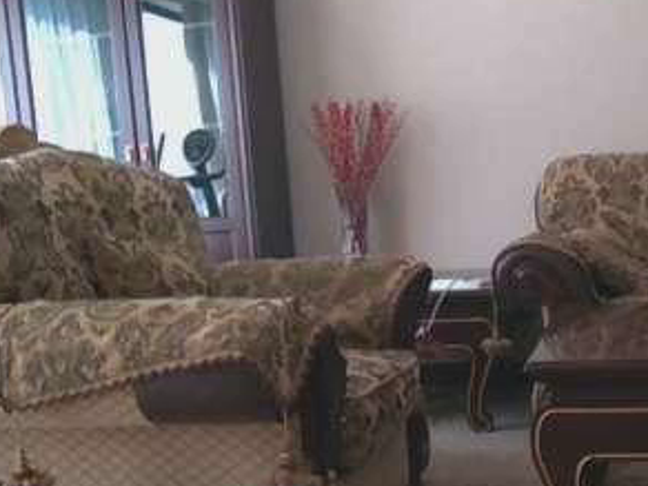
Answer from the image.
Q: camera to point (171, 94) distance pls
Roughly is fine.
A: 3.8m
Q: Check whether the distance from the camera to point (444, 464) exceeds 2m. Yes or no?
A: yes
Q: How far does point (254, 402) lie from the point of view of this shot? Roughly is fine.
A: 1.5m
Q: I'd like the distance from the camera to point (511, 429). Roughly is fine.
A: 3.0m
Q: If you measured straight from point (544, 169) to point (511, 429) with a ruler, what would you get? Roughly is fine.
A: 1.1m
